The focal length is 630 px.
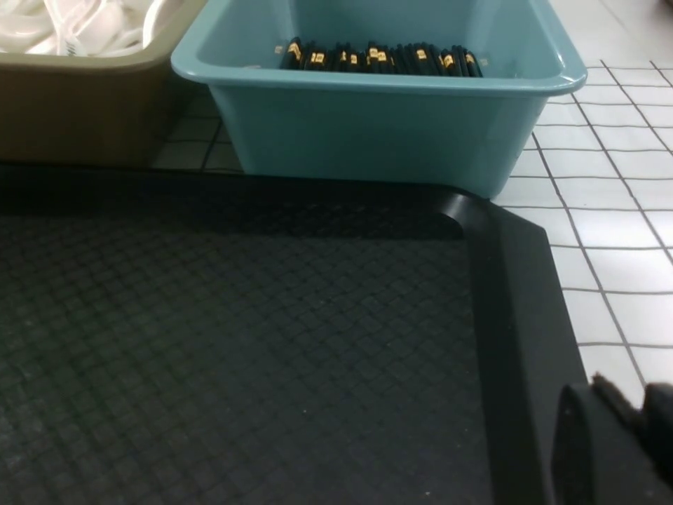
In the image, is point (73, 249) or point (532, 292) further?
point (73, 249)

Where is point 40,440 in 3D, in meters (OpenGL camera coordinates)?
(-0.121, -0.078, -0.272)

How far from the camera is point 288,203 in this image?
1.325 ft

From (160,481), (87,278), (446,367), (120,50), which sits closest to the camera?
(160,481)

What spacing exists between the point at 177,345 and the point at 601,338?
0.695ft

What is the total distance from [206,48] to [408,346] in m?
0.215

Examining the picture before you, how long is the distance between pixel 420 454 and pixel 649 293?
0.568 ft

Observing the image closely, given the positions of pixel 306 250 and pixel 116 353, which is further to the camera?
pixel 306 250

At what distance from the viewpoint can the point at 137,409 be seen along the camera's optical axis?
0.283m

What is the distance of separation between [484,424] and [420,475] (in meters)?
0.039

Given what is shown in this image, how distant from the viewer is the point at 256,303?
33.5 centimetres

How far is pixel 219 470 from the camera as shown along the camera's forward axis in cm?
25.8

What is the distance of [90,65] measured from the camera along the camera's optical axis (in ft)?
1.174

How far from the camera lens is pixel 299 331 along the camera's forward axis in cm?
31.8

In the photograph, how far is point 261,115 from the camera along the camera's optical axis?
36.9cm

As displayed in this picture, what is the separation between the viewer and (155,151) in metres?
0.451

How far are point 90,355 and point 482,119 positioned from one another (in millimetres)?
239

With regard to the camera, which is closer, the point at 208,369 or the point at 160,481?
the point at 160,481

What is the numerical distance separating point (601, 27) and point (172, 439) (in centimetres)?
62.8

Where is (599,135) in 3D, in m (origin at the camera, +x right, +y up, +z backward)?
(0.206, 0.092, -0.486)

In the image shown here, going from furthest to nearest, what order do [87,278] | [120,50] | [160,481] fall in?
[120,50]
[87,278]
[160,481]

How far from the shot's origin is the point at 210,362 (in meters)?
0.303

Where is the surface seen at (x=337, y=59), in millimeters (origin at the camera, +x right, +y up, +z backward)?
(1, 173, -576)
